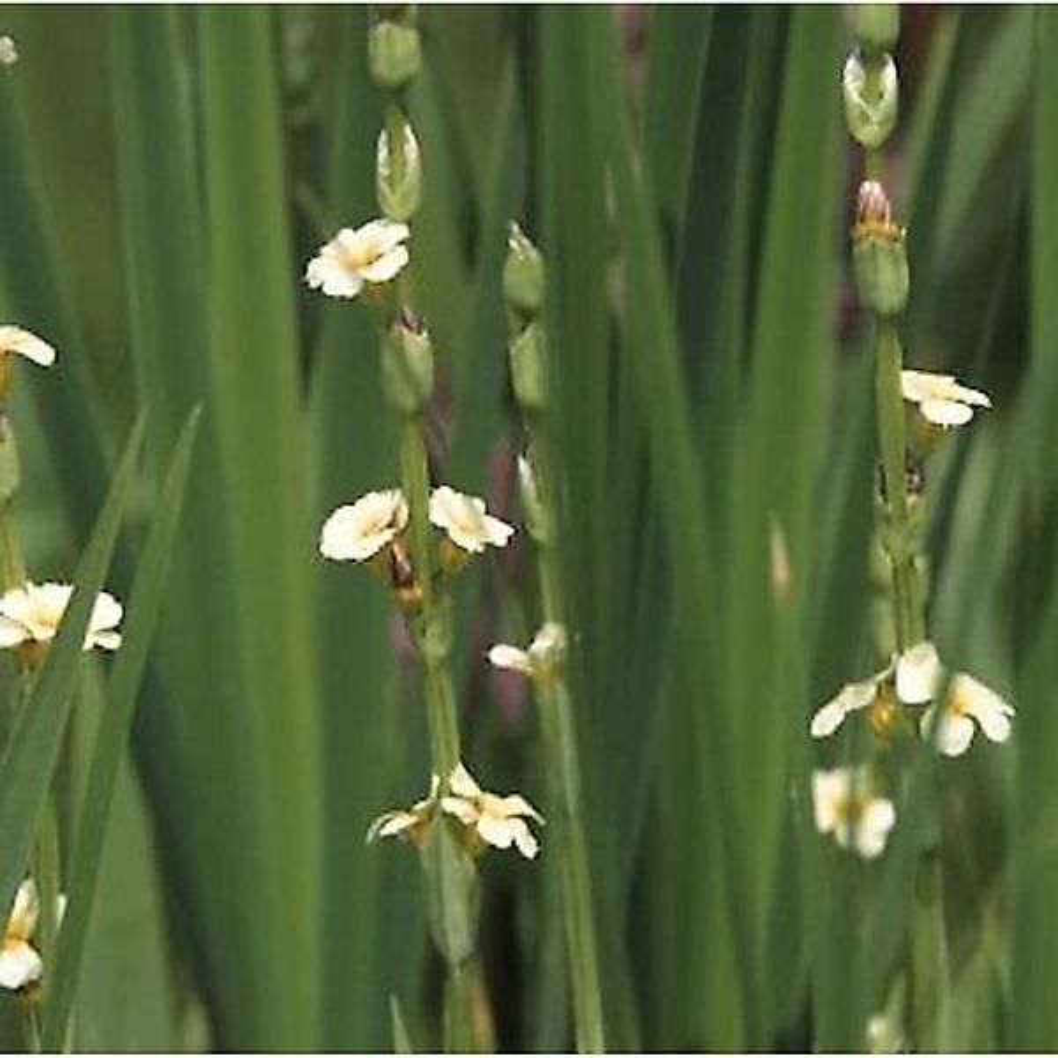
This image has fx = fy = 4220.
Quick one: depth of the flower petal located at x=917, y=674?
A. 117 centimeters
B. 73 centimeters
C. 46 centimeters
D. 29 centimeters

B. 73 centimeters

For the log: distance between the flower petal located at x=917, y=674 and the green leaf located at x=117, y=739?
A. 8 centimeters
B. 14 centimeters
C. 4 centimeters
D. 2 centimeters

B. 14 centimeters

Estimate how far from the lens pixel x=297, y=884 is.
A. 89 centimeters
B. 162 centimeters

A. 89 centimeters

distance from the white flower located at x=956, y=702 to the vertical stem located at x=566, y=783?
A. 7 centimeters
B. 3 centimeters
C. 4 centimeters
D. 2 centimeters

A. 7 centimeters

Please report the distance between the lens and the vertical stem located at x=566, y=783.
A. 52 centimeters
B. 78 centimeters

B. 78 centimeters

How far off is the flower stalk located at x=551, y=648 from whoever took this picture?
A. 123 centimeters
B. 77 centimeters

B. 77 centimeters

